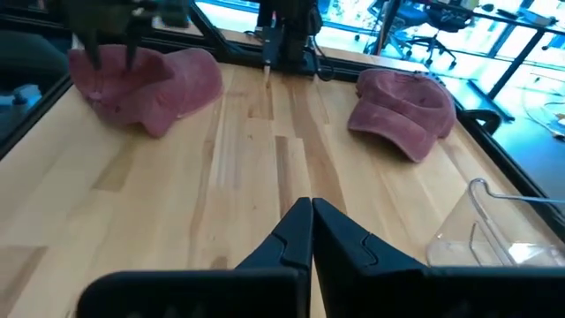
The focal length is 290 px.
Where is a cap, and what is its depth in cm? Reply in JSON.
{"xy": [154, 94], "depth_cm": 39.2}
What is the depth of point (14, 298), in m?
0.227
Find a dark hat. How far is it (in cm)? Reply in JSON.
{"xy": [404, 109], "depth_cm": 49.2}
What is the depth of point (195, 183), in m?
0.352
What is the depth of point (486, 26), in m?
3.750
